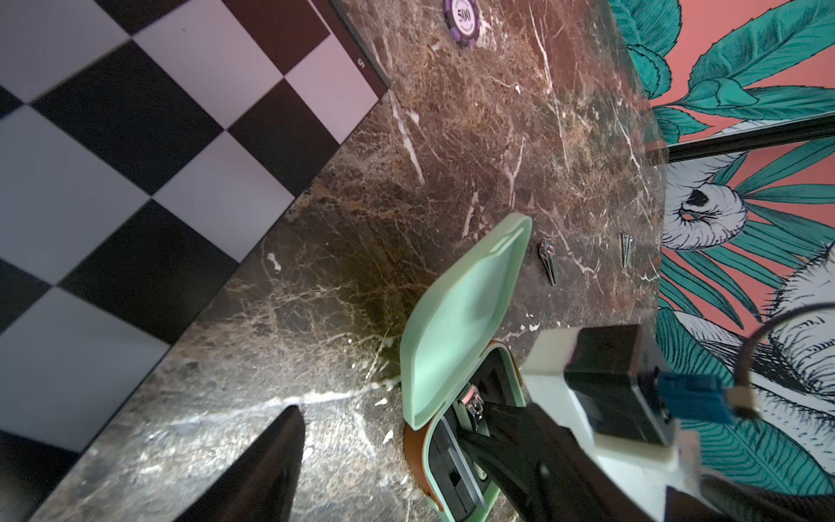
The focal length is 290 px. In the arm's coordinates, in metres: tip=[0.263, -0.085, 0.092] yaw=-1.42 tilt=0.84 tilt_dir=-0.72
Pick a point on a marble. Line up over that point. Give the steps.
Marble: at (514, 124)
Where the gripper would land: (314, 359)
Gap right in the image ≈ 0.189 m
Gap up in the image ≈ 0.170 m
Image right, in the arm's axes = (cos(yaw), sin(yaw)) = (cos(-1.42), sin(-1.42)) = (0.150, -0.989)
Image up, in the arm's axes = (-sin(yaw), cos(yaw)) = (0.989, 0.150)
Move = gap right * image right + gap up * image up = 0.189 * (0.150, -0.989) + 0.170 * (0.989, 0.150) = (0.196, -0.161) m
Goal = tip + move = (0.263, -0.085) + (0.196, -0.161) = (0.459, -0.246) m
Distance to move = sqrt(0.196^2 + (-0.161)^2) = 0.254 m
Lined up already (within 0.02 m)? 0.254 >= 0.02, so no
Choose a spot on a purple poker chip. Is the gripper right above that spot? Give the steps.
Purple poker chip: at (462, 18)
Where the gripper would land: (314, 359)
Gap right in the image ≈ 0.108 m
Gap up in the image ≈ 0.221 m
Image right, in the arm's axes = (cos(yaw), sin(yaw)) = (cos(-1.42), sin(-1.42)) = (0.150, -0.989)
Image up, in the arm's axes = (-sin(yaw), cos(yaw)) = (0.989, 0.150)
Move = gap right * image right + gap up * image up = 0.108 * (0.150, -0.989) + 0.221 * (0.989, 0.150) = (0.235, -0.074) m
Goal = tip + move = (0.263, -0.085) + (0.235, -0.074) = (0.498, -0.159) m
Distance to move = sqrt(0.235^2 + (-0.074)^2) = 0.246 m
Lined up (within 0.02 m)? 0.246 >= 0.02, so no
